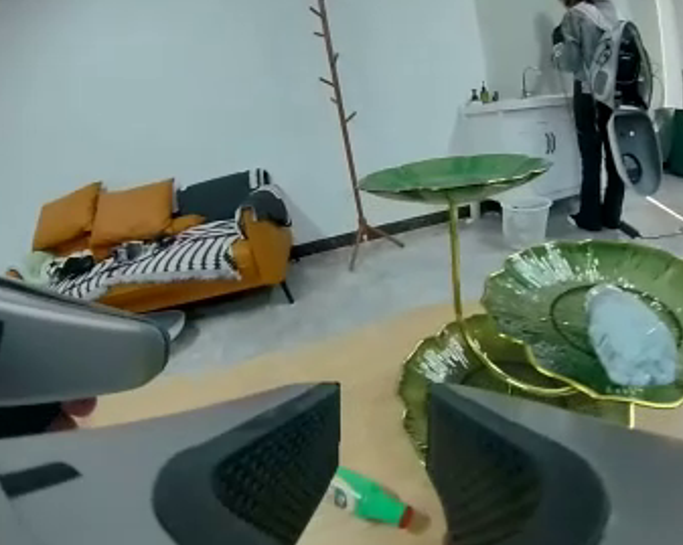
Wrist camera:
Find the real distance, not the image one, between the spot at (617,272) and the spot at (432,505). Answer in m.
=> It's about 0.27 metres.
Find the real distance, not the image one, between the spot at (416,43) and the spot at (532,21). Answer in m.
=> It's about 1.01 metres.
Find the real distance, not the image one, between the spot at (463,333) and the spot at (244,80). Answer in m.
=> It's about 1.99 metres.
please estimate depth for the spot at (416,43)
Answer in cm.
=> Its depth is about 164 centimetres.
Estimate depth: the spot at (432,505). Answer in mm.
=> Roughly 242 millimetres.
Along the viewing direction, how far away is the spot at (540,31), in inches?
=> 63 inches.
